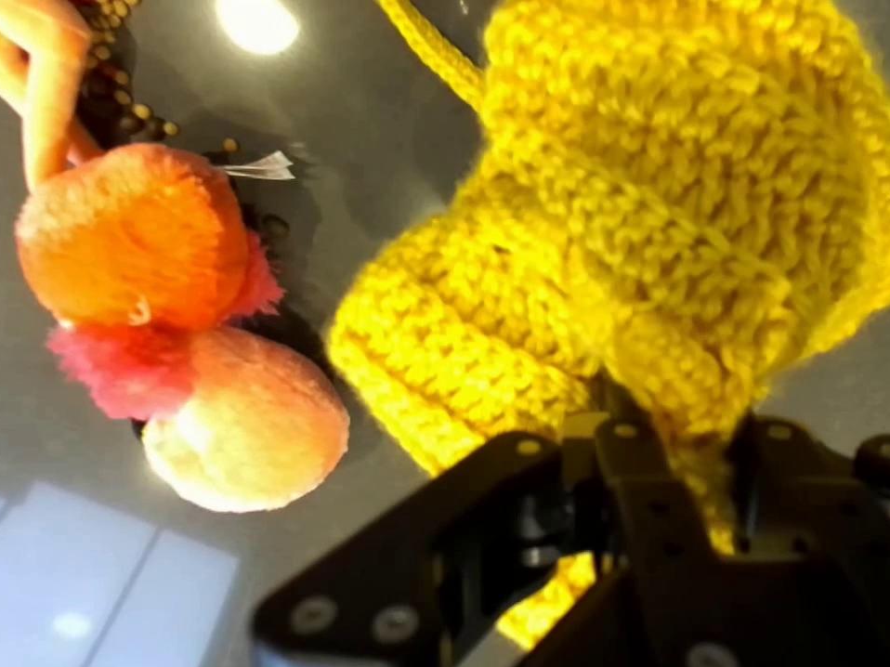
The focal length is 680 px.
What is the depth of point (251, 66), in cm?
28.1
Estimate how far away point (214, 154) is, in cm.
29.5
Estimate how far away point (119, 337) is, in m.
0.24
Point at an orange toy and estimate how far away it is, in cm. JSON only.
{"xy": [140, 252], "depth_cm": 23.8}
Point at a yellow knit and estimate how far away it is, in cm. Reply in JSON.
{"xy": [689, 221], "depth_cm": 13.5}
